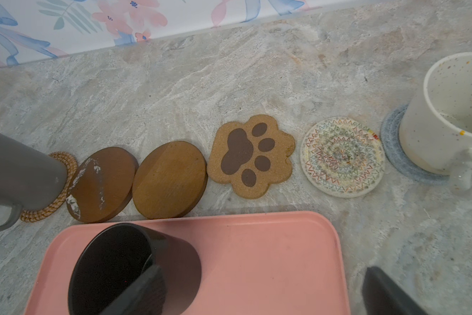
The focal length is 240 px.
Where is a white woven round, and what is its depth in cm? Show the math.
Pixel: (342, 155)
Edges: (299, 157), (384, 157)
Apparent span = 384 − 299 = 85 px
Physical span ≈ 10.4 cm
Depth = focal length × physical span / apparent span = 240 × 10.4 / 85 = 29.4 cm
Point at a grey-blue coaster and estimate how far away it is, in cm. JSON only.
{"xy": [393, 136], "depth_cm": 30.6}
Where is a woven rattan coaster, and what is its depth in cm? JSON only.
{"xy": [71, 166], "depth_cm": 38.3}
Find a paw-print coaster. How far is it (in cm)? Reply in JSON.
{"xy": [251, 154], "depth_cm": 33.2}
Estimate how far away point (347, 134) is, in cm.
31.8
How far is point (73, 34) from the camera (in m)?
0.52
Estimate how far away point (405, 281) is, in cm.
24.4
